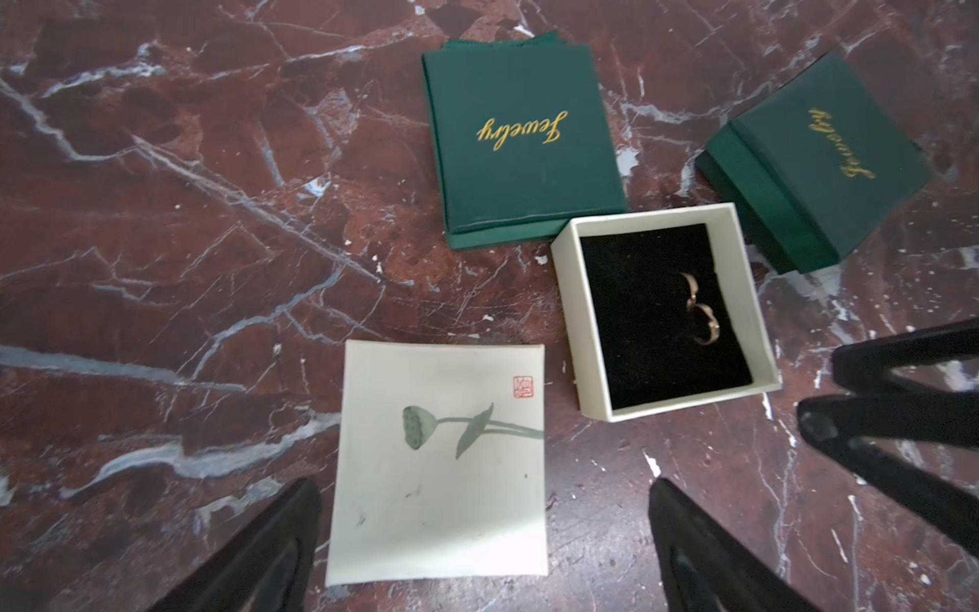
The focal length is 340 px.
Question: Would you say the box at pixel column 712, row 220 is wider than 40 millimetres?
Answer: Yep

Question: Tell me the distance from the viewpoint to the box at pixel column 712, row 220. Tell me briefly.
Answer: The box at pixel column 712, row 220 is at a depth of 175 millimetres.

